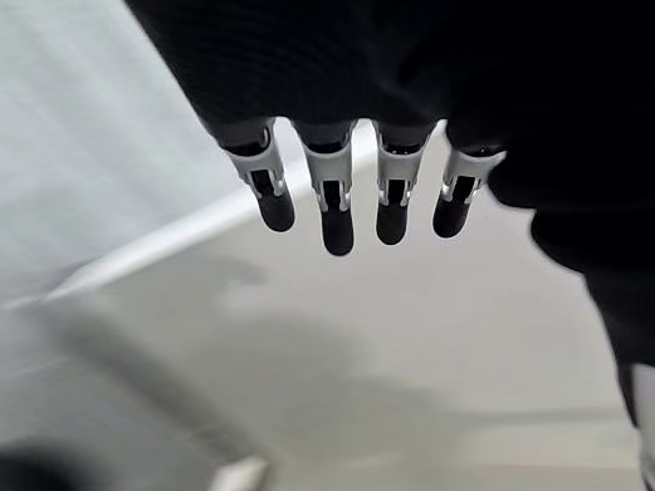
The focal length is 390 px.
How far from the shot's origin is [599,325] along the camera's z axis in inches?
12.08

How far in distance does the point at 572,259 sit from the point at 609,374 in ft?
1.171

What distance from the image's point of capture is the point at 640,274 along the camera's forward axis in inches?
2.22

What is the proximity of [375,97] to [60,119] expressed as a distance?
37.8cm

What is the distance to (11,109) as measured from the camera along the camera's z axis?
0.345 meters

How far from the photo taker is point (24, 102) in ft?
1.139

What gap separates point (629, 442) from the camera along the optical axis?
0.356 meters

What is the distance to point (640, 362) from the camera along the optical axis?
0.067 meters

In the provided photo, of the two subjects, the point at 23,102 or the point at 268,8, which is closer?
the point at 268,8

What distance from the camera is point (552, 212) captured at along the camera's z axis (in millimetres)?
64

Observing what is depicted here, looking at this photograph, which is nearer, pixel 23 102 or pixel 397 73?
pixel 397 73

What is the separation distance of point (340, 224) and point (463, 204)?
0.173 ft

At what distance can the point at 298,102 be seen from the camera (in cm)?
7.4

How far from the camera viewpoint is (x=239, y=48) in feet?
0.216

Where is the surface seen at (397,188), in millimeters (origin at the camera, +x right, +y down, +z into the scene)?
(28, -22, 154)

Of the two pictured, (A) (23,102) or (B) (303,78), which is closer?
(B) (303,78)

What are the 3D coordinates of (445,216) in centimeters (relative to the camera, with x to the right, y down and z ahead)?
(5.1, -1.2, 16.7)

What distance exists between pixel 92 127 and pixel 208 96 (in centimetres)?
35.1

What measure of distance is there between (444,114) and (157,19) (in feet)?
0.151

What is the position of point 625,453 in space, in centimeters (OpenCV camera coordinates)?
(30.5, 21.3, 36.2)

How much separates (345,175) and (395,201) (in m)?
0.027
